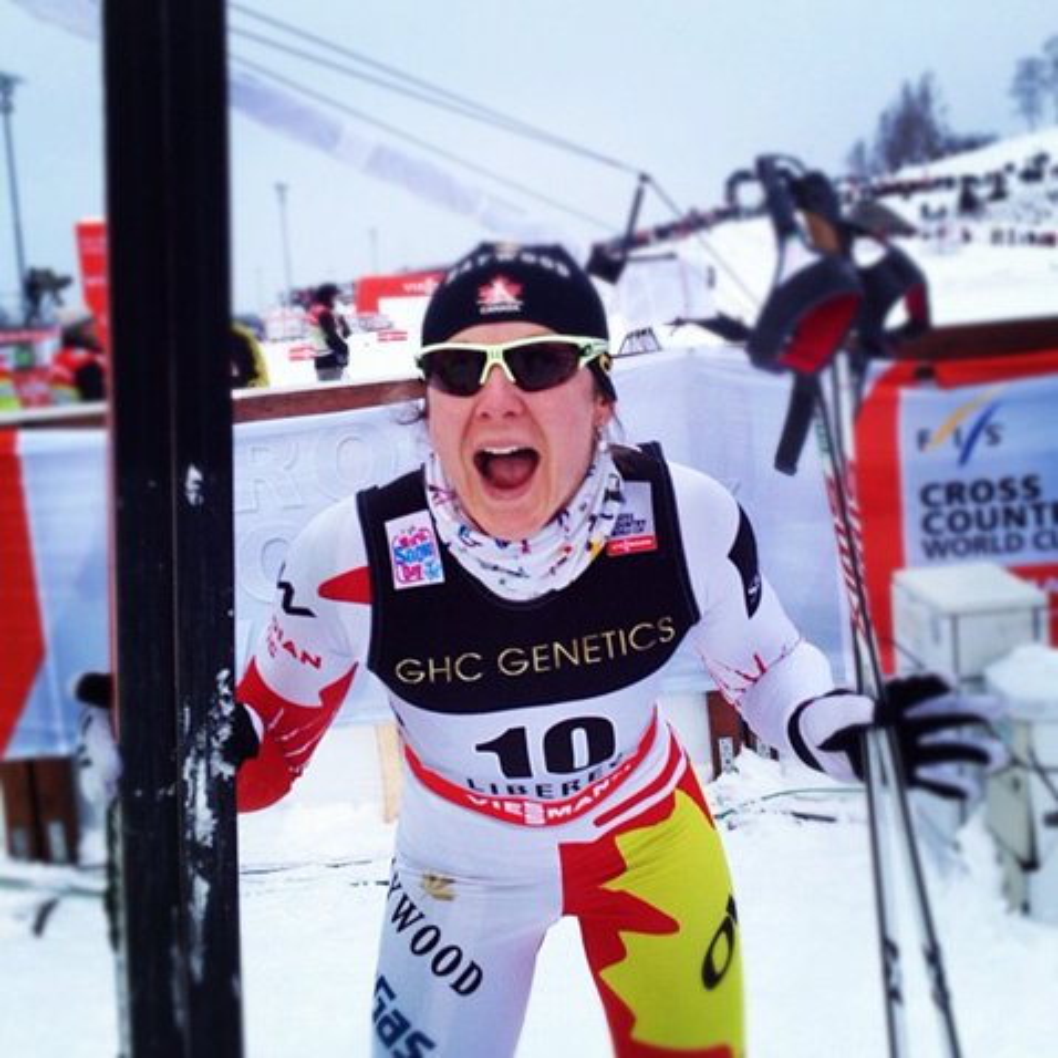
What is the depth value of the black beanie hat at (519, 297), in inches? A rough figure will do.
68 in from the camera.

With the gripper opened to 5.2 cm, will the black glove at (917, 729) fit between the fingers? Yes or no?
No.

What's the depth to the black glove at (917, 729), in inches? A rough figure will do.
Depth: 66 in.

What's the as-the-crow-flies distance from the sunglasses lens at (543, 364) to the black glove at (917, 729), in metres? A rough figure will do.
Just about 0.52 m.

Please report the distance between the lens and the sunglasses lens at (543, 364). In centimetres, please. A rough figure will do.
The depth is 174 cm.

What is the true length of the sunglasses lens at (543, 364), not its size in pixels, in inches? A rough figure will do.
Approximately 3 in.

